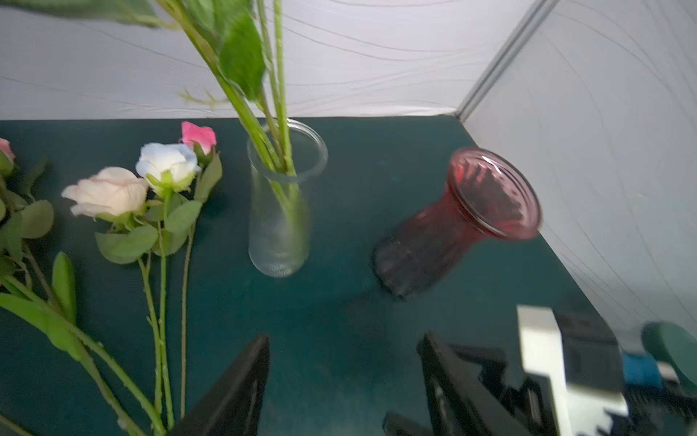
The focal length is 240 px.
Q: How far are the fingers' ends from the vase at x=509, y=205? Reply in plain English.
A: It's 9.0 inches.
